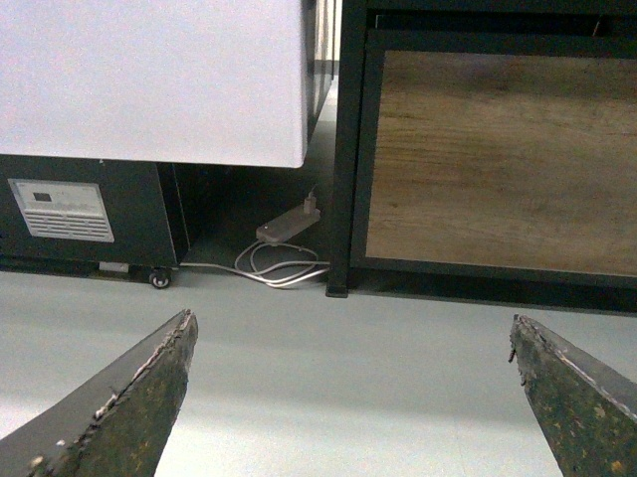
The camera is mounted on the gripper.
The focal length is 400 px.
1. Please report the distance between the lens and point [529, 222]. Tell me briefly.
I'd say 0.797 m.
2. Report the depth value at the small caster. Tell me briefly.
Depth: 0.953 m.
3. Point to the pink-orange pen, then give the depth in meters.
I can't see the pink-orange pen here.
